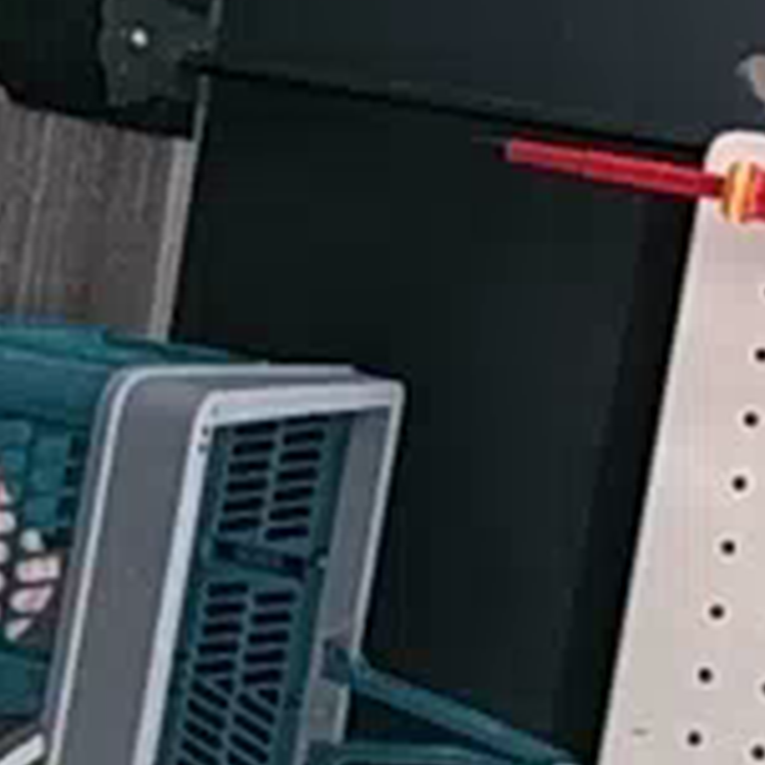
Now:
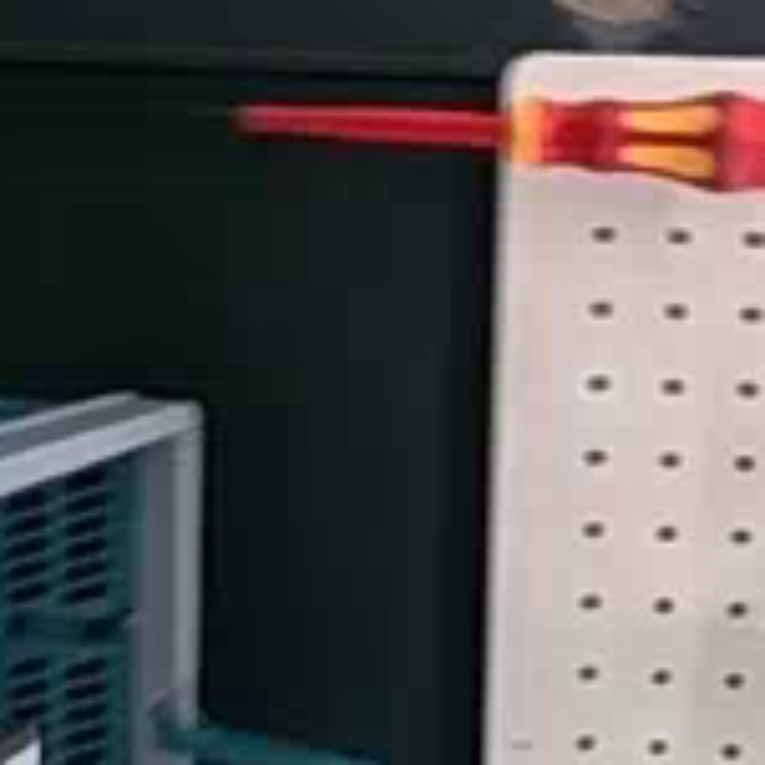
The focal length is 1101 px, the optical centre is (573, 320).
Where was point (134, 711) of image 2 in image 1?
[311, 641]
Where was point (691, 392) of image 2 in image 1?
out of view
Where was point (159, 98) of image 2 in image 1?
[404, 128]
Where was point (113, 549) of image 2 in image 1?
[318, 498]
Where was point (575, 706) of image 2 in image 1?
[689, 704]
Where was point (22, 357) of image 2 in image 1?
[253, 329]
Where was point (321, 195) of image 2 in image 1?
[529, 227]
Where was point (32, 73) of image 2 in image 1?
[302, 94]
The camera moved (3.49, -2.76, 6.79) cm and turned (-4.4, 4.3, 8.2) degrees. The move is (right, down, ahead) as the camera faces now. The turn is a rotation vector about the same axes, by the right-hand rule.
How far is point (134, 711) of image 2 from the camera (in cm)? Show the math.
Same point in image 1: (311, 641)
Lens distortion: small
With the camera's turn undone = (311, 641) rotated by (4.4, -4.3, -8.2) degrees = (271, 596)
Disparity in x = 271 - 134 = 137 px
Pixels from centre = 271 - 573 = -302 px
Depth = (focal length * move right - pixels from centre * move ahead) / disparity = (1101 * 3.49 - (-302) * 6.79) / 137 = (3842.49 - (-2050.58)) / 137 = 5893.07 / 137 = 43.0 cm
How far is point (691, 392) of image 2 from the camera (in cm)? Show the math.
Same point in image 1: out of view, so can't triangulate
Depth: about 42.9 cm
